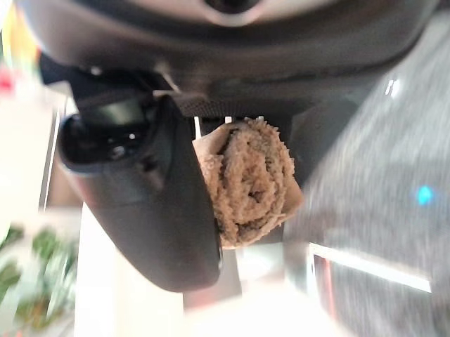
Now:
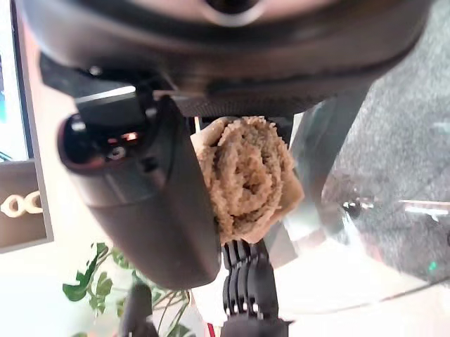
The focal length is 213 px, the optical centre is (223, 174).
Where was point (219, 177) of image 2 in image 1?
moved
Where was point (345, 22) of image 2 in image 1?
on the gripper
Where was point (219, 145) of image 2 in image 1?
moved
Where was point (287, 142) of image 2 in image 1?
moved
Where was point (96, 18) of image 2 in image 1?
on the gripper
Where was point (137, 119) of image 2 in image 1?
on the gripper
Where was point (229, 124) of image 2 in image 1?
moved
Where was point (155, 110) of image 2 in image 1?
on the gripper
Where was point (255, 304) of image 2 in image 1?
out of view
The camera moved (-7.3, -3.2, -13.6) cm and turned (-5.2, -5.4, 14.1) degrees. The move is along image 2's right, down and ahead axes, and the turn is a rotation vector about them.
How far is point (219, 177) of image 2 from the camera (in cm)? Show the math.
In image 1: it moved, so can't triangulate
Depth ~ 8.4 cm
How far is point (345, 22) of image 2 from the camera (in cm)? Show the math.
In image 1: it moves with the camera, so can't triangulate
Depth ~ 4.1 cm
